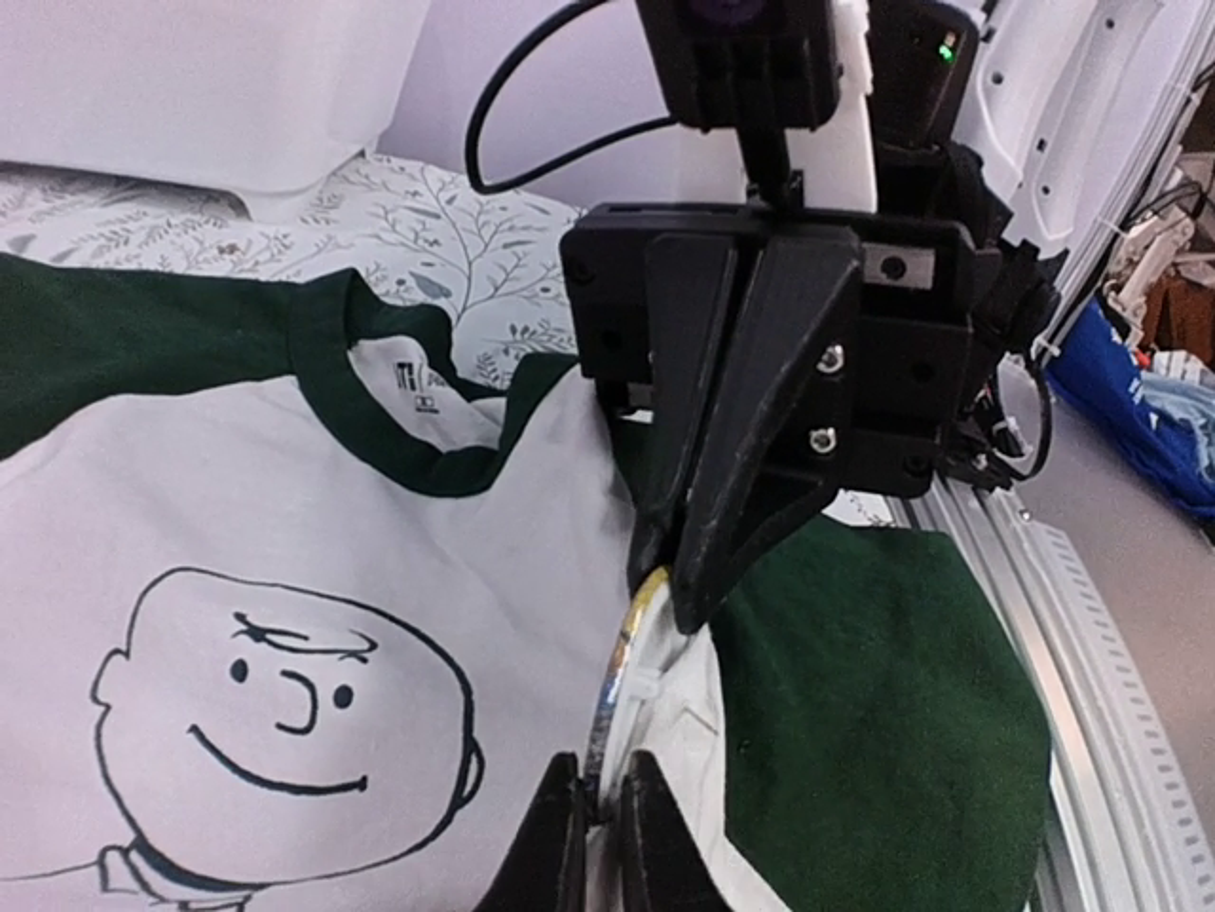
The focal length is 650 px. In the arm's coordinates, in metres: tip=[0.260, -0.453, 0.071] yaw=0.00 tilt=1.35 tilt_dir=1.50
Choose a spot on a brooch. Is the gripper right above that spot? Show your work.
Brooch: at (629, 665)
Going straight down, the gripper lands at: (604, 781)
Offset right in the picture ≈ -0.002 m
Offset up in the picture ≈ 0.011 m
Picture right, in the arm's axes = (cos(yaw), sin(yaw)) = (cos(0.00), sin(0.00)) = (1.000, 0.000)
Picture up, in the arm's axes = (-sin(yaw), cos(yaw)) = (0.000, 1.000)
Move = offset right × picture right + offset up × picture up = -0.002 × (1.000, 0.000) + 0.011 × (0.000, 1.000) = (-0.002, 0.011) m
Goal = tip + move = (0.260, -0.453) + (-0.002, 0.011) = (0.258, -0.442) m
Length of the move = √((-0.002)² + 0.011²) = 0.011 m
Lined up (within 0.02 m)? 0.011 < 0.02, so yes
